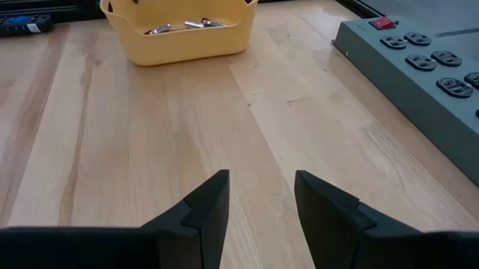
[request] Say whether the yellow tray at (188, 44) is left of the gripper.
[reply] yes
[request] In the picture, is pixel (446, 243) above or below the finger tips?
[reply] below
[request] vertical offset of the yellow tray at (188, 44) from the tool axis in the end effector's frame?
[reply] up: 57 millimetres
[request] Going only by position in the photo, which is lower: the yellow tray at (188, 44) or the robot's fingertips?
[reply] the robot's fingertips
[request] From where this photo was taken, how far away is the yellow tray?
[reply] 323 millimetres
